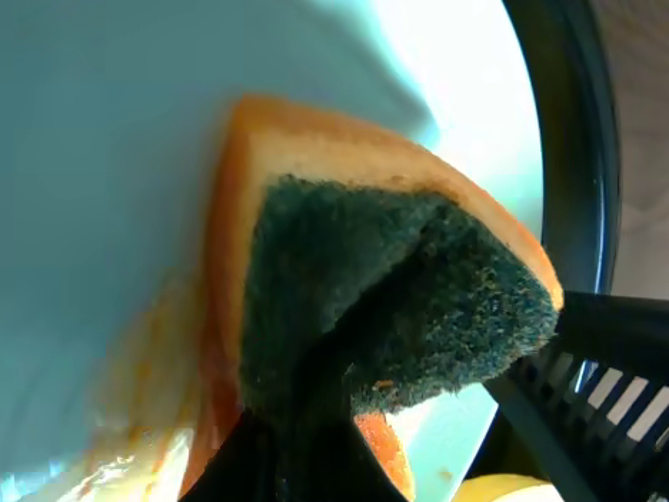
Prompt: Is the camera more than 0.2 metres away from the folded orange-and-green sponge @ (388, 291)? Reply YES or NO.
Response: NO

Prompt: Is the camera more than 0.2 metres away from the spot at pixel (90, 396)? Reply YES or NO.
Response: NO

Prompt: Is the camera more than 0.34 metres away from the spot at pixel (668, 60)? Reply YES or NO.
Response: NO

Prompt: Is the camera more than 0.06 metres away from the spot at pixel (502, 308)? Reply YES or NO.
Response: YES

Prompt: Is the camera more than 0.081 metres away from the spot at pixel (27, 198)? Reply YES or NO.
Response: NO

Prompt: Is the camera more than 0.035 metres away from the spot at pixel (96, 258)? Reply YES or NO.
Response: YES

